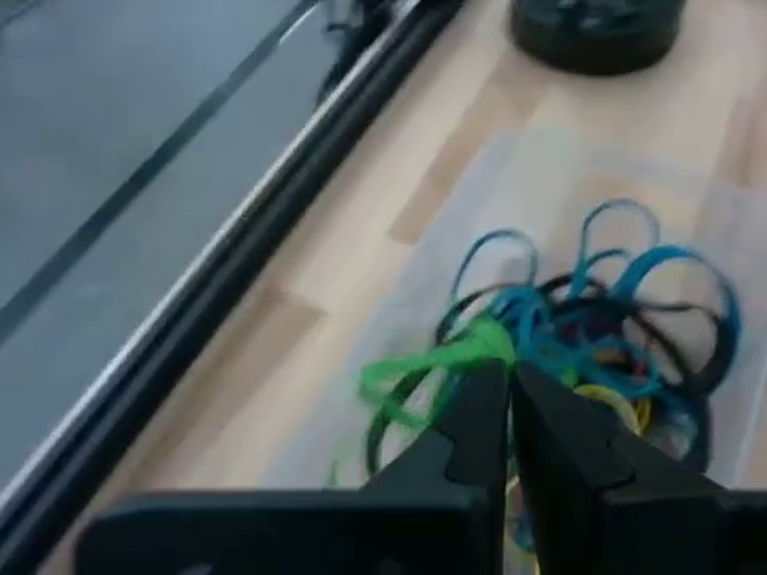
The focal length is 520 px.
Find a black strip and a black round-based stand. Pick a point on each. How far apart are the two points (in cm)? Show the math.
Black strip: at (27, 529), depth ≈ 21.5 cm
Black round-based stand: at (592, 37), depth ≈ 34.3 cm
Difference across the image ≈ 38.1 cm
Depth difference = 34.3 - 21.5 = 12.8 cm
Total distance = √(difference across the image² + depth difference²) = √(38.1² + 12.8²) = 40.2 cm
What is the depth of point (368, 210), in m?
0.31
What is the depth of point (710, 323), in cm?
26.0
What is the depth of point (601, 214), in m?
0.30
